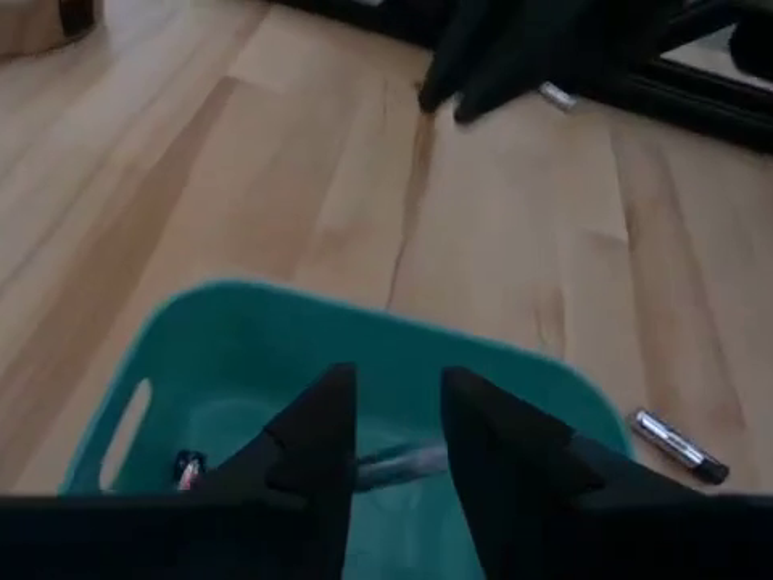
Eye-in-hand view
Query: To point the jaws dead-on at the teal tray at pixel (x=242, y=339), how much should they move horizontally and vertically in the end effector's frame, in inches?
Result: Aligning the claw with the teal tray at pixel (x=242, y=339) in gripper coordinates takes 1.9 inches to the left and 0.9 inches down.
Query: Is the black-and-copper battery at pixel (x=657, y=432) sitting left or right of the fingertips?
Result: Right for the black-and-copper battery at pixel (x=657, y=432).
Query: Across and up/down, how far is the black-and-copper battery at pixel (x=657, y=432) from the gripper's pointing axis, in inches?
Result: To center the black-and-copper battery at pixel (x=657, y=432) on the tool axis, the gripper moves 5.1 inches to the right and 3.3 inches down.
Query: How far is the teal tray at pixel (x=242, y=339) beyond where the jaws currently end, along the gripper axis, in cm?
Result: Approximately 7.4 centimeters.
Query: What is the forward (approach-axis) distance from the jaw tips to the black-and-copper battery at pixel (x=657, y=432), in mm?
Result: Around 103 millimeters to go.
